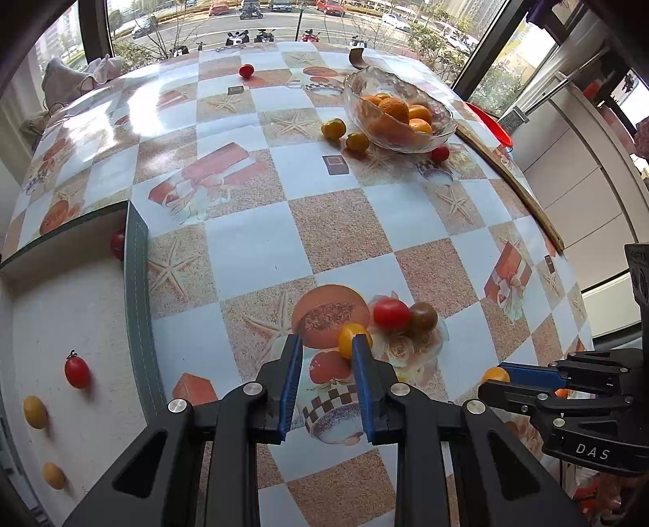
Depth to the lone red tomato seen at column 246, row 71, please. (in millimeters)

237 millimeters

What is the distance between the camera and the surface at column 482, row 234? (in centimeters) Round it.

22 centimeters

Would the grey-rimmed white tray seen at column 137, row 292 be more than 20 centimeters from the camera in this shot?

No

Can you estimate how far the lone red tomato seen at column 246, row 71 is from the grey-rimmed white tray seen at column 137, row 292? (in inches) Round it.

12 inches

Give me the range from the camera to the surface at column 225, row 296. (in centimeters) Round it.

15 centimeters

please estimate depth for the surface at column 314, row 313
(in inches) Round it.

6 inches

